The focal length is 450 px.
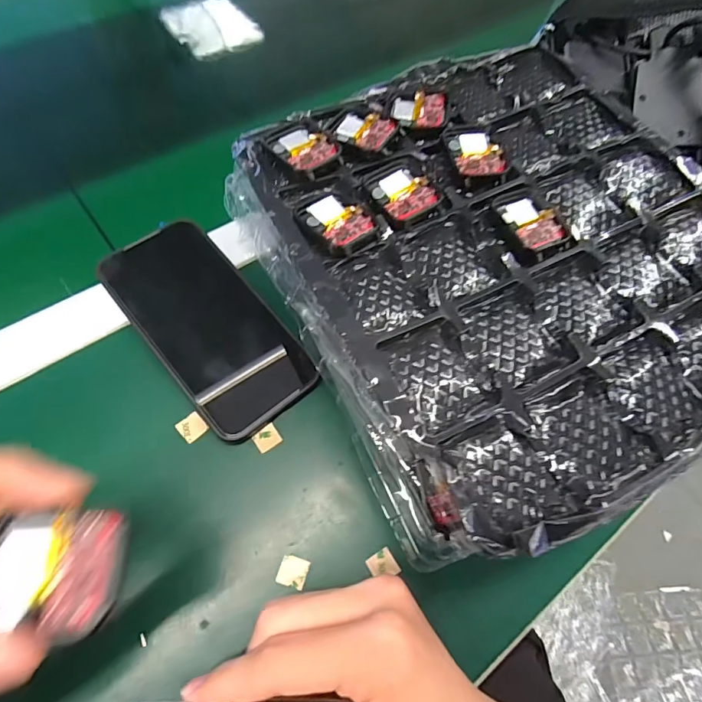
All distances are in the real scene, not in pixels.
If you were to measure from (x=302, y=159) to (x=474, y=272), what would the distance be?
12.2 centimetres

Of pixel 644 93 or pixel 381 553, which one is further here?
pixel 644 93

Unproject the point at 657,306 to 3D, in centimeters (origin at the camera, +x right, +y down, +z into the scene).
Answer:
(17.3, -2.5, 25.3)

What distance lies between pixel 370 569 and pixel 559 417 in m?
0.14

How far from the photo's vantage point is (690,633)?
901 mm

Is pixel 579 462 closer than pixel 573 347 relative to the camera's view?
Yes

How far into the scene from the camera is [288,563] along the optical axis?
0.839 ft

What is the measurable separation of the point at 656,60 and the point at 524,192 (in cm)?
23.2

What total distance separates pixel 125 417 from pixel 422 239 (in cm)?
21.1

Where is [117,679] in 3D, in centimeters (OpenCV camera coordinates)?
(-11.7, 16.4, 22.4)

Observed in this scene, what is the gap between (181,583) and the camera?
24.9cm

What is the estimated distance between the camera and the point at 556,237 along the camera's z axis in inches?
10.29

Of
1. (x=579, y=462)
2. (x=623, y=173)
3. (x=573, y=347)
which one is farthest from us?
(x=623, y=173)

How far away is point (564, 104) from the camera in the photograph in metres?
0.32

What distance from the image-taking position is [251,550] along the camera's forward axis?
0.26 m

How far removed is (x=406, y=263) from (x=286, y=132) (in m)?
0.11

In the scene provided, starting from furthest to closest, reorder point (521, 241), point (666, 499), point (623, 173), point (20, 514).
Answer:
point (666, 499), point (623, 173), point (521, 241), point (20, 514)

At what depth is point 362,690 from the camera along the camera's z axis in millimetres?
168

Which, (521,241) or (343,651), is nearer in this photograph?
(343,651)

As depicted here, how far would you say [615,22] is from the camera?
0.44m

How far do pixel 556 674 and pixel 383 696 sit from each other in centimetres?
88.6

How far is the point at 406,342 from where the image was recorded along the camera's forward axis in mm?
227

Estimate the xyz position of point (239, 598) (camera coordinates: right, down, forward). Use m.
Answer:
(-0.061, 0.136, 0.246)
